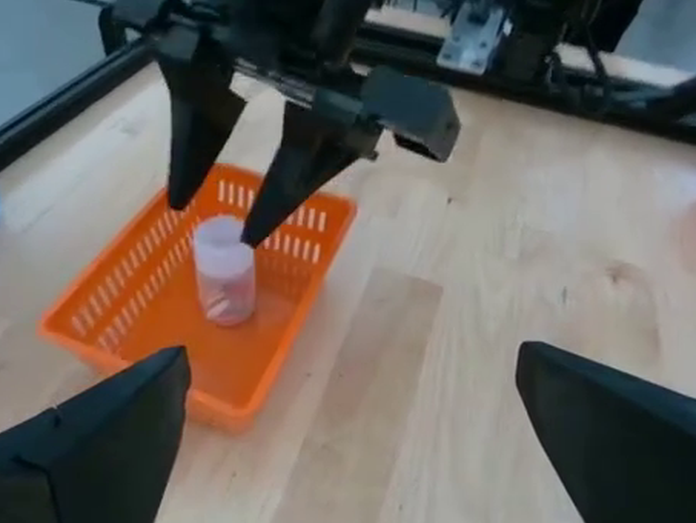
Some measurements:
Of the two, the spot at pixel <9, 242> and the spot at pixel <100, 148>, which one is farther back?

the spot at pixel <100, 148>

Depth-wise, the spot at pixel <607, 451> or the spot at pixel <626, 329>: which comes first?

the spot at pixel <607, 451>

Give the depth of the spot at pixel <17, 479> relative to the camera. A rough figure will do. Don't use digits.

fifty-one millimetres

